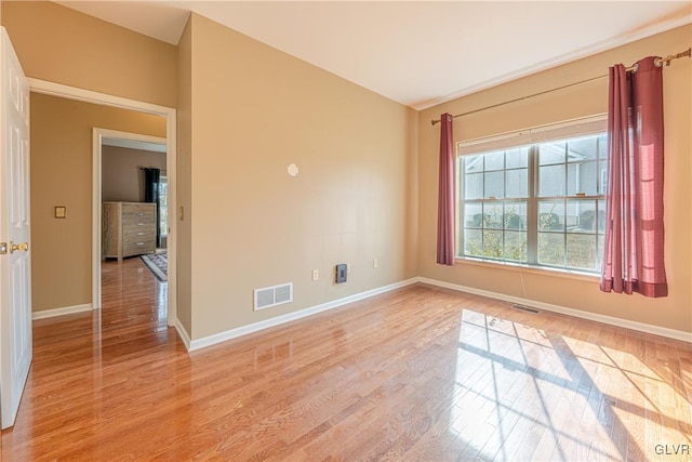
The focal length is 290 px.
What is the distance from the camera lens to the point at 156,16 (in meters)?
2.45

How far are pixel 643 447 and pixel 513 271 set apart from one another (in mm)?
2411

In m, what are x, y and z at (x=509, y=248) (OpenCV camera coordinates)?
(2.11, 0.22, 3.79)

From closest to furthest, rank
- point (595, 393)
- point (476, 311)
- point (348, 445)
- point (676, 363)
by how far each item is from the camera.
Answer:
point (348, 445), point (595, 393), point (676, 363), point (476, 311)

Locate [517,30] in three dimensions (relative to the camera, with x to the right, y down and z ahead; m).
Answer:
(1.53, -1.78, 2.62)

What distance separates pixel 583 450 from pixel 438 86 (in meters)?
3.74

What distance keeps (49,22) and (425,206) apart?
442 centimetres

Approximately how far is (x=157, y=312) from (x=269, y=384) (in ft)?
7.03

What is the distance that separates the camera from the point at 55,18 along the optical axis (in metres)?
2.31

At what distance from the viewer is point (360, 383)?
1.99 metres

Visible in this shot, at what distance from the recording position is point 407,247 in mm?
4582

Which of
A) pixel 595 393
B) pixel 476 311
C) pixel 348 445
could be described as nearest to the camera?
pixel 348 445

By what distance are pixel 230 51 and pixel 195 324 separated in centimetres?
237

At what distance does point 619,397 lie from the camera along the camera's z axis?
1.83 m

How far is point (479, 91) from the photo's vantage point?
385cm

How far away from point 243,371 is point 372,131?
316cm

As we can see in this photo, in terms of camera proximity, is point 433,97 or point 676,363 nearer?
point 676,363

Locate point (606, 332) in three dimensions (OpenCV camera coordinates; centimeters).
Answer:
(248, 97, 280)

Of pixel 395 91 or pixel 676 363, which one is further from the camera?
pixel 395 91

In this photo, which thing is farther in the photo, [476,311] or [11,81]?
[476,311]

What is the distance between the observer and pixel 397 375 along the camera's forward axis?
6.82 ft

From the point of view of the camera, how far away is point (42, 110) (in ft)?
10.1

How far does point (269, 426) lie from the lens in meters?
1.59
